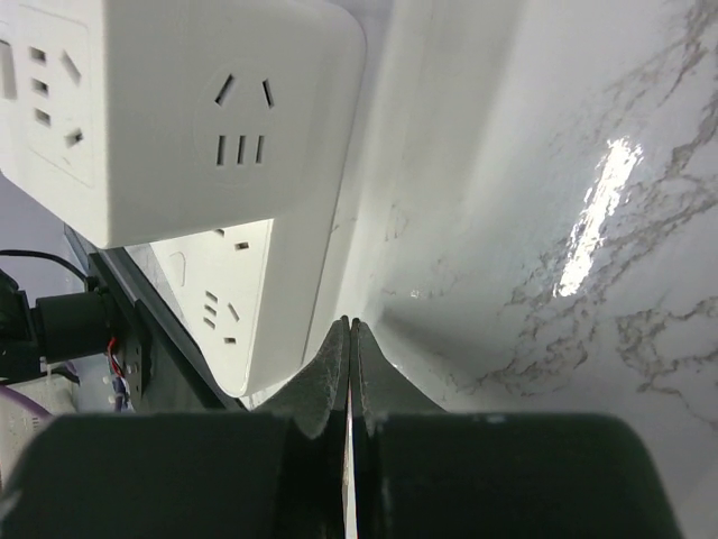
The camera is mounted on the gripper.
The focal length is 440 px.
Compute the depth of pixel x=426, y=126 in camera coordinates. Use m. around 0.130m
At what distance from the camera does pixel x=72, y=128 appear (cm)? around 9.1cm
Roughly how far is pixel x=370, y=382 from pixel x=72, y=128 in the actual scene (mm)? around 82mm
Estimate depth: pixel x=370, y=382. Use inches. around 3.6in
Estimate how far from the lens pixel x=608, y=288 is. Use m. around 0.097m
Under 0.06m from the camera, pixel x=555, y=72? no
